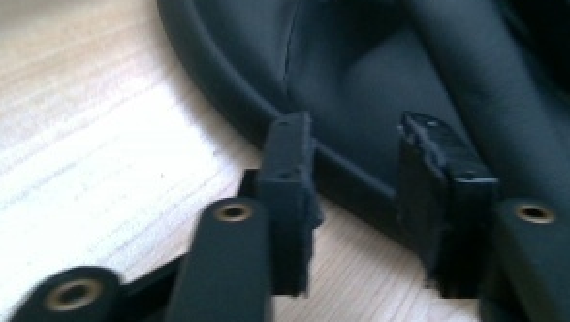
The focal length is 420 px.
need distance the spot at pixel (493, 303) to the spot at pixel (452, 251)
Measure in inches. 0.4
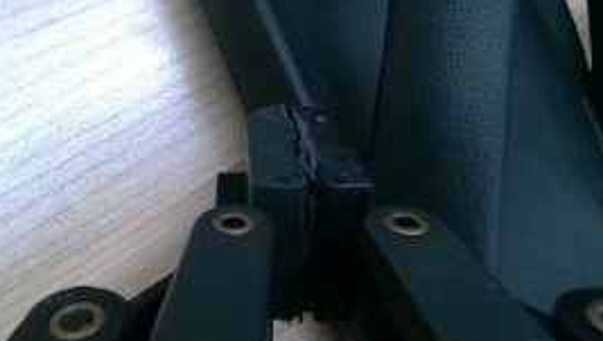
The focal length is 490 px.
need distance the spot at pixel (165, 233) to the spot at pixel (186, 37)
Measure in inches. 2.0
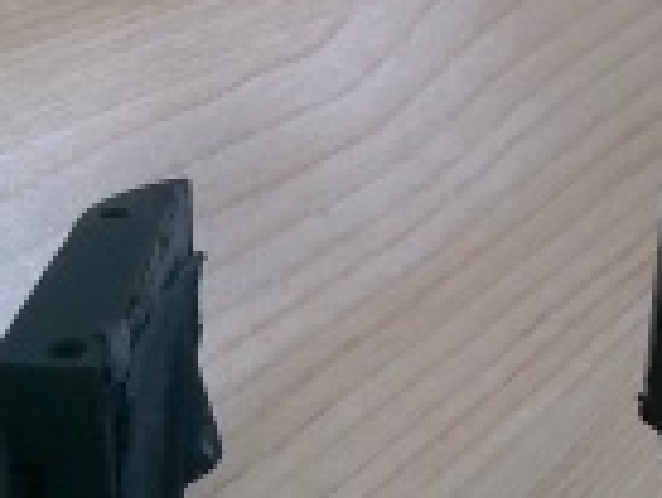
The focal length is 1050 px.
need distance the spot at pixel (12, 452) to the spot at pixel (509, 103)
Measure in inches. 6.0
